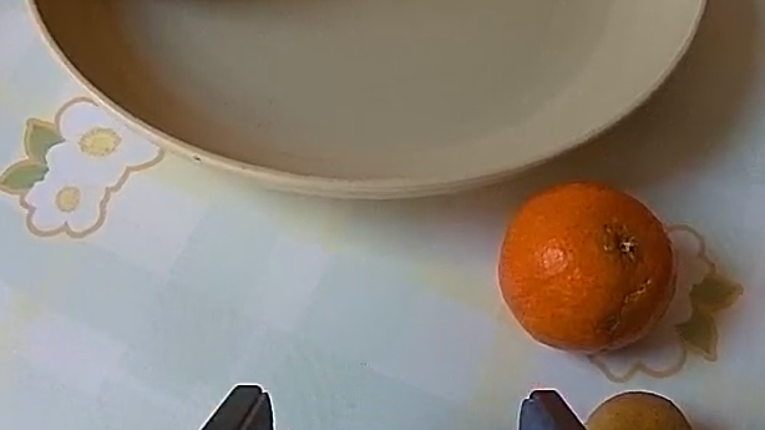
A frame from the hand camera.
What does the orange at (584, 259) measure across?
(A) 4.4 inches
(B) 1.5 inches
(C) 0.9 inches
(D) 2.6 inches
(B) 1.5 inches
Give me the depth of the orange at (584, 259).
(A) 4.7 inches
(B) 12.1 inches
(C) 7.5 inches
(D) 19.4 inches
(C) 7.5 inches
